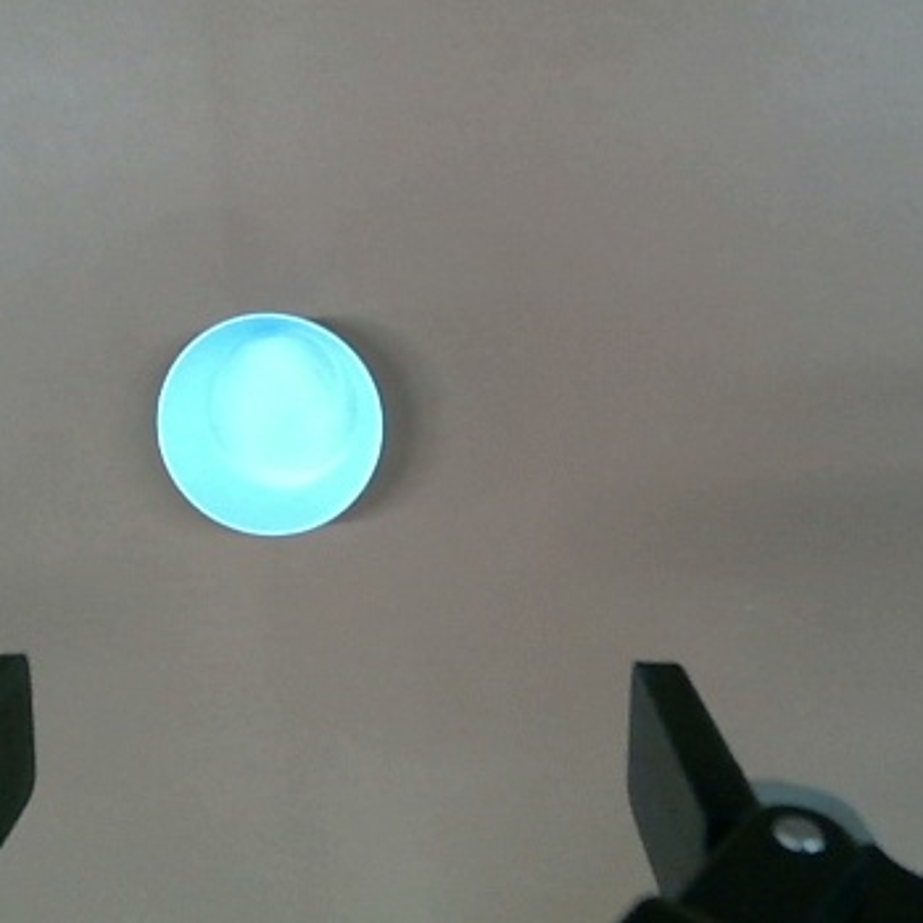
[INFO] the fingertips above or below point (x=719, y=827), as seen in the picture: above
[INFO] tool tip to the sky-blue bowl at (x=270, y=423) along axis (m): 0.410
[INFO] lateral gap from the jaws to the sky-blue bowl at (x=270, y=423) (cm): left by 6.3
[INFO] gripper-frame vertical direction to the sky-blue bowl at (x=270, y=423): down
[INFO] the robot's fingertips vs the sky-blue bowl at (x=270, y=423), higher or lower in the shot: lower
